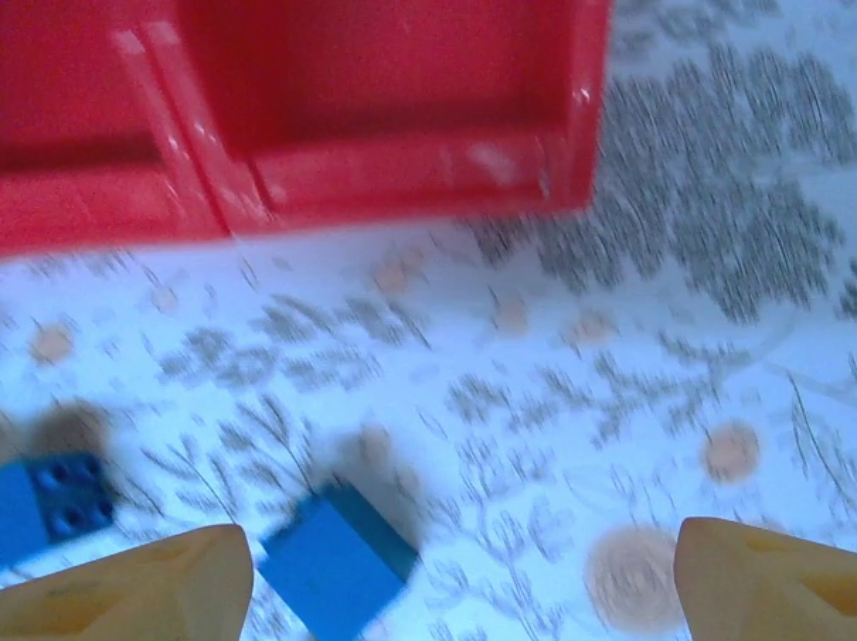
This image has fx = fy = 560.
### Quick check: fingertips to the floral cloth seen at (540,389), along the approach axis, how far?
Roughly 4.2in.

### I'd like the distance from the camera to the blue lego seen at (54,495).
Somewhere near 7.3in.

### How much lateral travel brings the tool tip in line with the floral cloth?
That's 1.2in to the right.

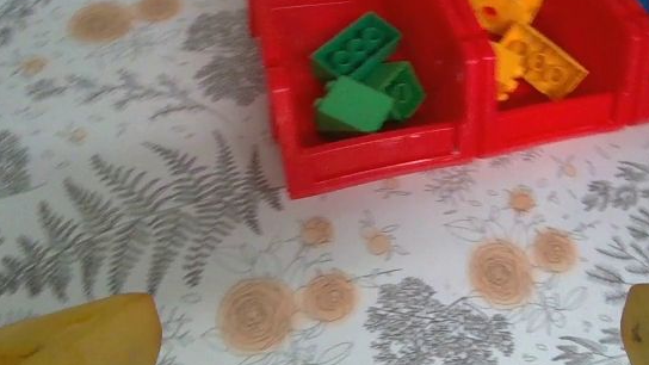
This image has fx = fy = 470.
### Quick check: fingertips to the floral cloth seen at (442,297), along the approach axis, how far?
Roughly 5.5in.

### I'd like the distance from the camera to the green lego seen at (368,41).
Somewhere near 13.1in.

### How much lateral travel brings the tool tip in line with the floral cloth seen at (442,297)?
That's 1.3in to the right.

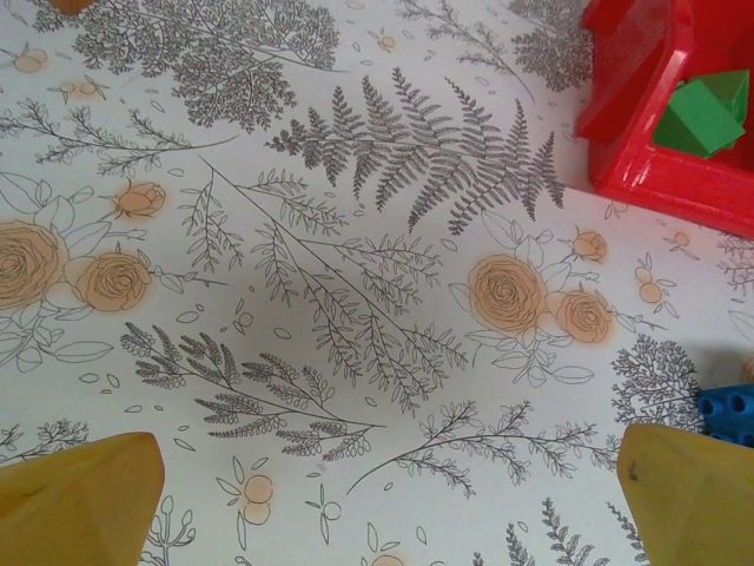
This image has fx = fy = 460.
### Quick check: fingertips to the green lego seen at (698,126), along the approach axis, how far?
Roughly 7.0in.

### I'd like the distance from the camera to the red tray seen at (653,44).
Somewhere near 7.9in.

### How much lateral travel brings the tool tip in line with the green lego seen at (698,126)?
That's 6.4in to the right.

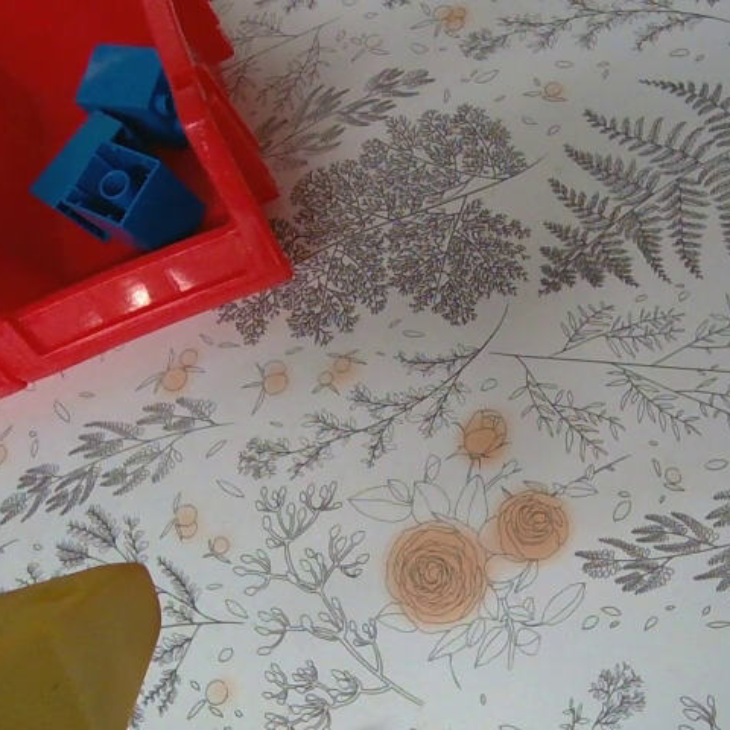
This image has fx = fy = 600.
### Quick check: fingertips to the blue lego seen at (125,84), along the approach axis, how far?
Roughly 8.8in.

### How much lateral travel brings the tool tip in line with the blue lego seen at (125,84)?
That's 5.7in to the left.

